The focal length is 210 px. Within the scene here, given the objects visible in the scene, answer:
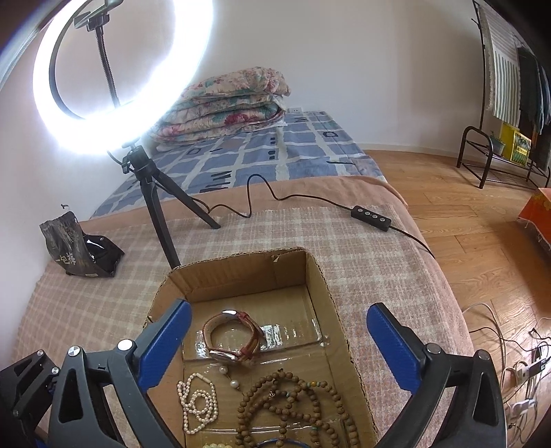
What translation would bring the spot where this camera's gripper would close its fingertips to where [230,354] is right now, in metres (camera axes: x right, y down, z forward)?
(-0.045, 0.071, 0.044)

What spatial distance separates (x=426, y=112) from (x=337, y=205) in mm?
1567

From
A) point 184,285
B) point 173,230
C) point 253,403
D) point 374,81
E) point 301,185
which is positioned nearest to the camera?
point 253,403

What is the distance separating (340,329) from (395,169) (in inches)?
52.31

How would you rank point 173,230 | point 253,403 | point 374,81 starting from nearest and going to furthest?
point 253,403 < point 173,230 < point 374,81

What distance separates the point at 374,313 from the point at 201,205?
41.1 centimetres

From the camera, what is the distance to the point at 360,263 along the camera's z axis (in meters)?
0.268

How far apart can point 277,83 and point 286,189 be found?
67.7 centimetres

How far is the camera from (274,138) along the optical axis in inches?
31.06

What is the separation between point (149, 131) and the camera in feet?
2.786

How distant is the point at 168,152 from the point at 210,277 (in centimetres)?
99.1

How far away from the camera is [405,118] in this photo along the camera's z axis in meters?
1.182

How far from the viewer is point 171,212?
1.414 ft

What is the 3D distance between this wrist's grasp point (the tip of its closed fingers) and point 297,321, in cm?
10.3

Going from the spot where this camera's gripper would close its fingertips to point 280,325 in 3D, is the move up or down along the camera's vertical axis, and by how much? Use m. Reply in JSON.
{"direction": "down", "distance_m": 0.056}

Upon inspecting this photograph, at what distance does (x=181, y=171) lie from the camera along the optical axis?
25.70 inches

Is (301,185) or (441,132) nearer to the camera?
(301,185)

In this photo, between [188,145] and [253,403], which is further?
[188,145]

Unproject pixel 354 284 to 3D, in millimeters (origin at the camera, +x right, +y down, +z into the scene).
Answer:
(96, 56, 245)

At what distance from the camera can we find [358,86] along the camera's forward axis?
1084 mm

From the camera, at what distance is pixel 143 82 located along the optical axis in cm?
14.2

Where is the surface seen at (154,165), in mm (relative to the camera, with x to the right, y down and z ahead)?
(-166, -100, 239)

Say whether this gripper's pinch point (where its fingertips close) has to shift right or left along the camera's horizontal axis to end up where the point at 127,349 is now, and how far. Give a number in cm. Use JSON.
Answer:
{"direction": "left", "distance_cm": 6.1}

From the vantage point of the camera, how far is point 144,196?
0.244m

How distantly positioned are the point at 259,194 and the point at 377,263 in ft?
0.887

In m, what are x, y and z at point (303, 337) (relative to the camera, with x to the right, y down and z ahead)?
(0.027, 0.101, 0.201)

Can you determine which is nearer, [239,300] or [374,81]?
[239,300]
